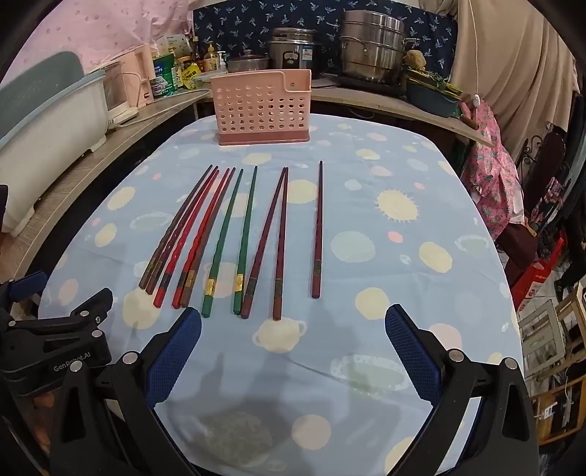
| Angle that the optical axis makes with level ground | 48 deg |
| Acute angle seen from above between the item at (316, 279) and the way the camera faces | 6 deg |
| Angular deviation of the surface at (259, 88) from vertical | 0 deg |
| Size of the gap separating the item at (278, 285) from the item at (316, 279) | 2.8 cm |
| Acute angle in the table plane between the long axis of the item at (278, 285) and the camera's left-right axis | 89 deg |
